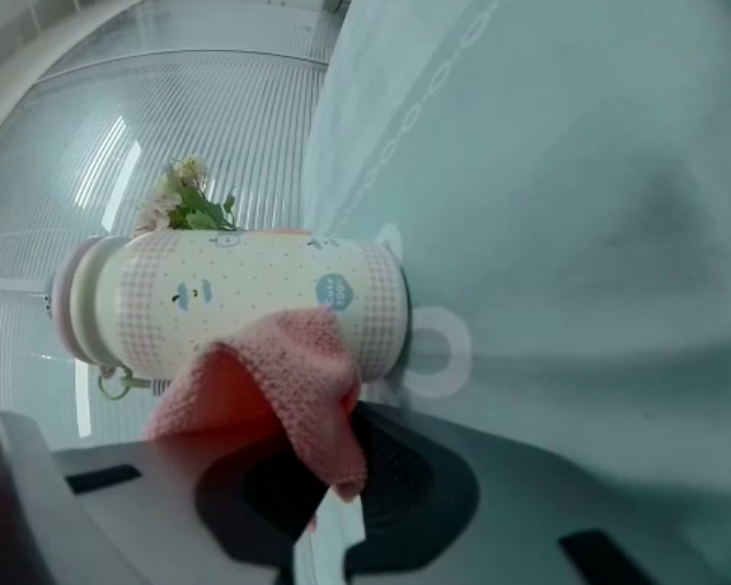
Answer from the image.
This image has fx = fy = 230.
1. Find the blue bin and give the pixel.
no blue bin in this image
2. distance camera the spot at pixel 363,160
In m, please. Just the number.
0.170
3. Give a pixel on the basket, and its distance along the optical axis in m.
basket not visible
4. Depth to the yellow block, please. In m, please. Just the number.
can't see any yellow block
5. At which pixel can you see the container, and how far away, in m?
242,301, 0.092m
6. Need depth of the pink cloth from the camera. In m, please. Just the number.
0.075
